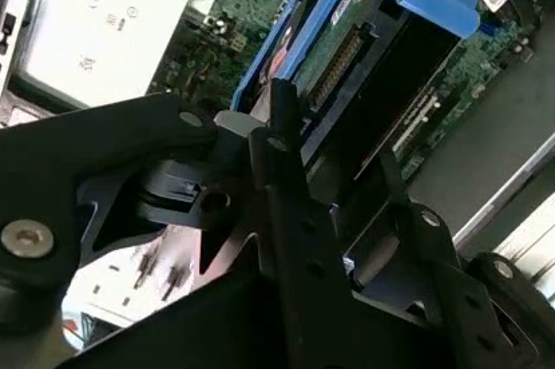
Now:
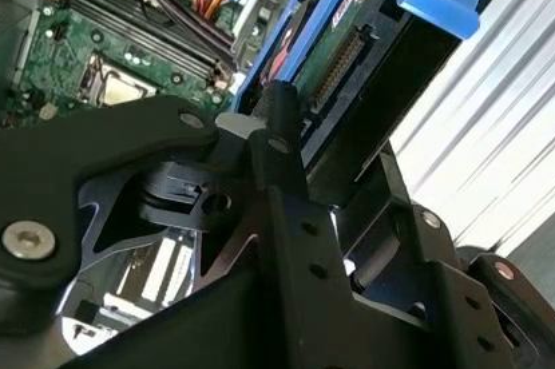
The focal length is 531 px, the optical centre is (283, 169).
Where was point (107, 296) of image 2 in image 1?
hidden
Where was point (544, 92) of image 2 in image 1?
out of view
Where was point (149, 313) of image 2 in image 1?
hidden
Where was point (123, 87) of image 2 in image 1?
hidden
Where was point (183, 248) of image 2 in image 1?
hidden
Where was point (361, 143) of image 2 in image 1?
moved
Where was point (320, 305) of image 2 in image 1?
on the gripper
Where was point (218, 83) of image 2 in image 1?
hidden
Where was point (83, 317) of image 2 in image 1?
hidden
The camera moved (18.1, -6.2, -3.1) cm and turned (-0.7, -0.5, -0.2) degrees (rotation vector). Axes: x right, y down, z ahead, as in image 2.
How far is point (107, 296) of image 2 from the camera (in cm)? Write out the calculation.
Same point in image 1: hidden, so can't triangulate
Estimated depth ≈ 46.1 cm
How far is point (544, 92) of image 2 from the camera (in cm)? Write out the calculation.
Same point in image 1: out of view, so can't triangulate
Estimated depth ≈ 46.4 cm
